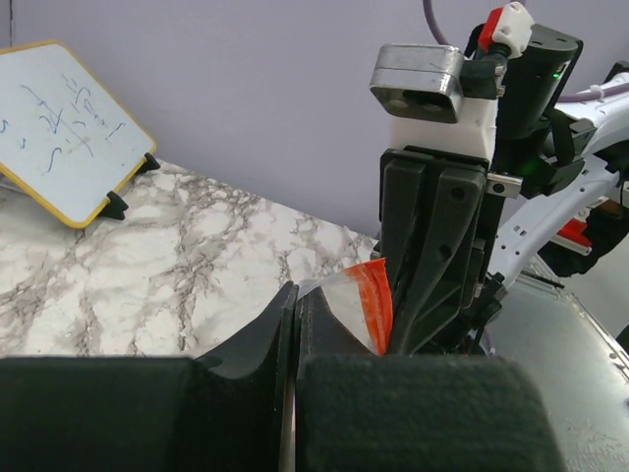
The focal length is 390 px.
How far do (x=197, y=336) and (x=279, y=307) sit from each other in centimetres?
35.4

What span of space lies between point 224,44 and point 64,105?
0.264 meters

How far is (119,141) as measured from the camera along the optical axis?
23.61 inches

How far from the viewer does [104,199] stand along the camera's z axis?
0.505 m

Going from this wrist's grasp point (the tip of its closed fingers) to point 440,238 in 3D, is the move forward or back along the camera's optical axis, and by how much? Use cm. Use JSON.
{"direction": "forward", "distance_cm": 6.1}

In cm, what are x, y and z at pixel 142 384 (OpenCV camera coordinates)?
(-1.4, 1.2, 3.2)

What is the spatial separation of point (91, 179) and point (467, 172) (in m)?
0.488

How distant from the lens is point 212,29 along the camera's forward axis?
62.6 cm

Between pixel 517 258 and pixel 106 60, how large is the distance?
0.719 meters

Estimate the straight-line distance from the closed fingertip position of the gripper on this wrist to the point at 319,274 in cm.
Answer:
47.5

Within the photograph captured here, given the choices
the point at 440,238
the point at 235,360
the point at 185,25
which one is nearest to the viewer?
the point at 235,360

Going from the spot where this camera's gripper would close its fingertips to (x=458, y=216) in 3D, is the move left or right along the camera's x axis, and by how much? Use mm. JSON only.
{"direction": "right", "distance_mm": 81}

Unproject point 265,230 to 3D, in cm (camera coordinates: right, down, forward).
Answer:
(-9.0, -1.8, 66.4)

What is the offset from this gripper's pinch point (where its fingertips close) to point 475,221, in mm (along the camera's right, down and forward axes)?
(94, -29, 62)

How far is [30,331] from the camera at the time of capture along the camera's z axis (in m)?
0.358

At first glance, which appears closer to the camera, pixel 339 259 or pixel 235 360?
pixel 235 360

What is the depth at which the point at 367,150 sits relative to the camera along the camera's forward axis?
0.737 m

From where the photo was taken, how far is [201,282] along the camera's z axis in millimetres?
500

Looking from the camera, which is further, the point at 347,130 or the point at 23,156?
the point at 347,130

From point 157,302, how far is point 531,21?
1.406 feet

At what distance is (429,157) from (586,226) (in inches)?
58.71

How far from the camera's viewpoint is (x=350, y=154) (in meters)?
0.741

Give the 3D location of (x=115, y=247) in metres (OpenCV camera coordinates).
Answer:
(-0.258, 0.008, 0.488)

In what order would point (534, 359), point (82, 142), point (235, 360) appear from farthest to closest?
1. point (534, 359)
2. point (82, 142)
3. point (235, 360)

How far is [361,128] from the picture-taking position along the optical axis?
2.341 feet

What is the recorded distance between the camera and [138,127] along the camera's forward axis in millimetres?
668

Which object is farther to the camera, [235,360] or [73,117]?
[73,117]
